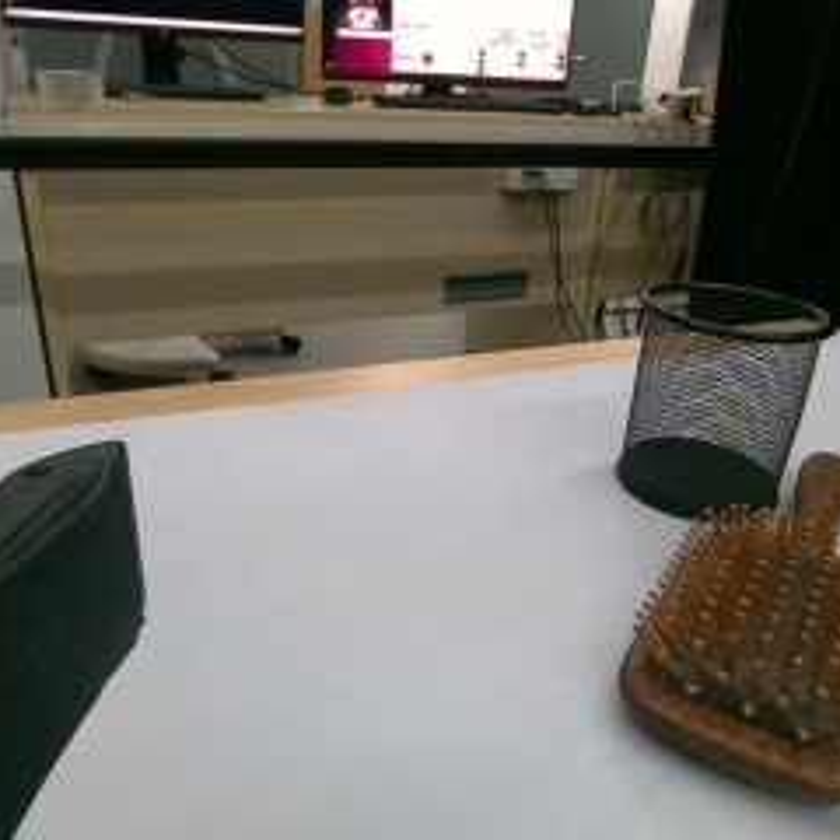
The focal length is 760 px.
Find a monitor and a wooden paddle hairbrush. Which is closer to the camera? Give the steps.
Monitor: at (435, 43), depth ≈ 174.1 cm
Wooden paddle hairbrush: at (764, 677), depth ≈ 23.0 cm
Depths: 23.0 < 174.1
Answer: wooden paddle hairbrush
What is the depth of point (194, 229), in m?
1.405
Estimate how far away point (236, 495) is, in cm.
36.9
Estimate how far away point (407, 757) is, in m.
0.231
